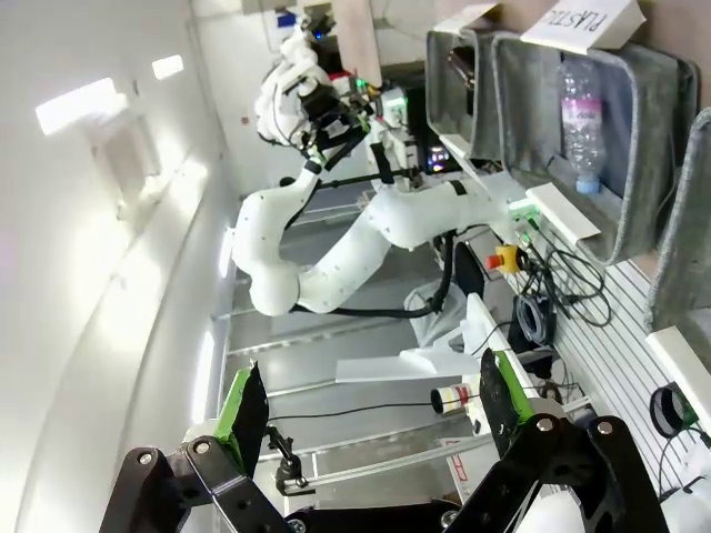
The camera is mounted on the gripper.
1. From where the camera sits, does the spot at pixel (36,218) lie nearer than the spot at pixel (170,466)? Write 1 for yes and 0 for no.
0
2. How far away from the viewer does the spot at pixel (202,104) sit? In feet, please.
15.6
3. Report the depth value at the spot at pixel (646,368). In feet, please.
2.0
4. Let me check the distance from the spot at pixel (202,104) to the spot at pixel (170,466). In feet, please.
18.2
5. Tell which is farther away: the spot at pixel (63,221) or the spot at pixel (336,224).
spot at pixel (336,224)
6. Where along the depth axis is the spot at pixel (211,58), counting from the camera? In feet, please.
15.6
7. Compute the norm of the vector from the spot at pixel (211,58) to the spot at pixel (63,221). In feet, please.
13.1
8. Tell me the distance between the spot at pixel (646,368) and the spot at pixel (36,218). In feet, please.
7.8
